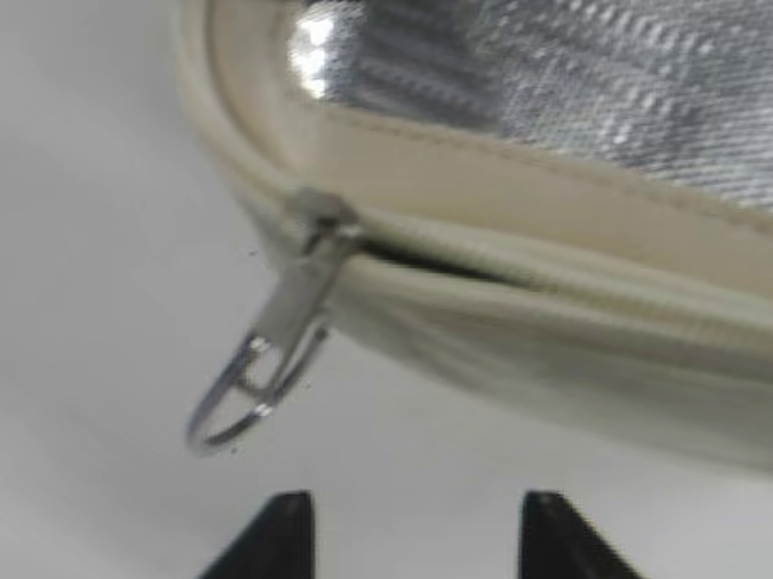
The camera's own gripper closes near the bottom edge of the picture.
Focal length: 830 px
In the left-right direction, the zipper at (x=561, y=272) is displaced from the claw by 2 centimeters to the right.
